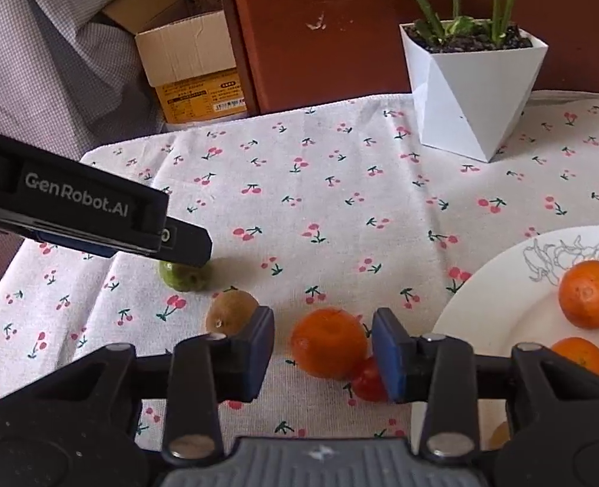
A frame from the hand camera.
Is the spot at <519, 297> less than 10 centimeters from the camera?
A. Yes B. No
B
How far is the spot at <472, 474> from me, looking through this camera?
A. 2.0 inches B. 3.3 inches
A
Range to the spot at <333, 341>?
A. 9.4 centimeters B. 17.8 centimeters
B
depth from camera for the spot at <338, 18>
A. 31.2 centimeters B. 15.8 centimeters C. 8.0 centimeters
A
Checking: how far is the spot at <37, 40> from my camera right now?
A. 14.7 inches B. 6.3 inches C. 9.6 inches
A
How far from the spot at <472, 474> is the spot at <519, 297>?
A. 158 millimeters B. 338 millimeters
A
